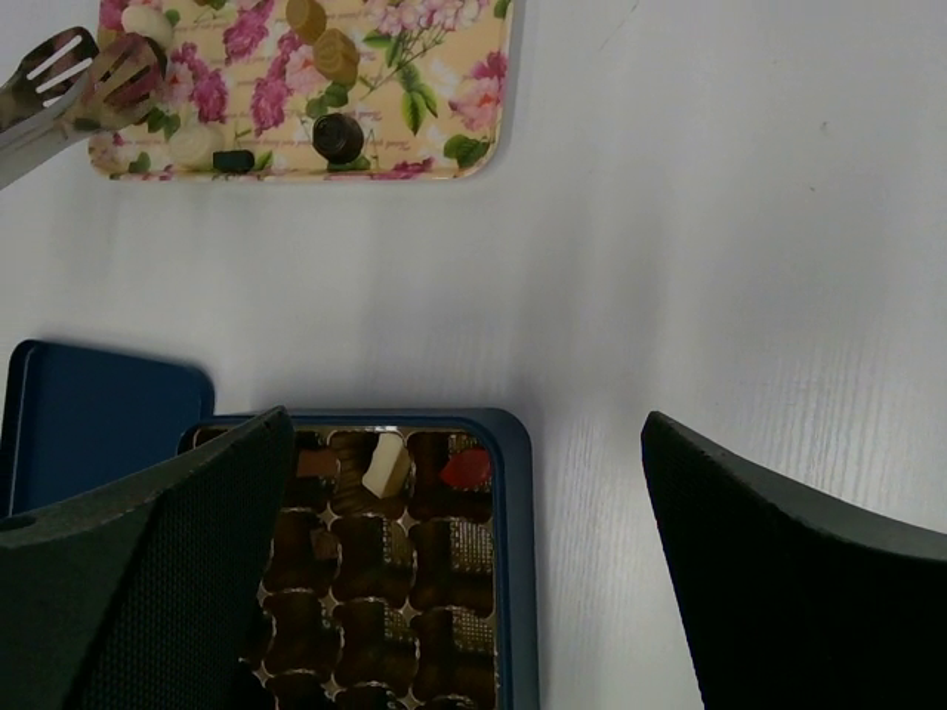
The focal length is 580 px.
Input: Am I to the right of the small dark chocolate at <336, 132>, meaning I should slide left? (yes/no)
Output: yes
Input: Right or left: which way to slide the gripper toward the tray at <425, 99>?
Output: left
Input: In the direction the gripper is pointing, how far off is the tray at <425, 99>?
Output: about 23.5 cm
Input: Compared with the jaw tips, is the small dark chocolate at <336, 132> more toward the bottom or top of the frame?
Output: top
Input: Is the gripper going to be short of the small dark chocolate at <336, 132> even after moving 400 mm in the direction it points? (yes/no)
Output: no
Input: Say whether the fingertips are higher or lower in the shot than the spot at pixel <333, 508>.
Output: higher
